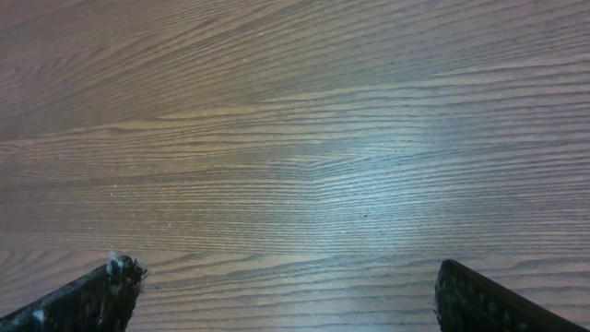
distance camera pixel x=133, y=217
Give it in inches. 14.0 in
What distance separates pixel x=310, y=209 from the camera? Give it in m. 0.293 m
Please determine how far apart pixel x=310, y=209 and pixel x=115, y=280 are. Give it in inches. 8.8 in
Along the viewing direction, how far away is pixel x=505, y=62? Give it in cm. 26.3 cm
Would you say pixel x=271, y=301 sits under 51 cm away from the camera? yep
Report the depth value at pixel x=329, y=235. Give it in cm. 28.2 cm
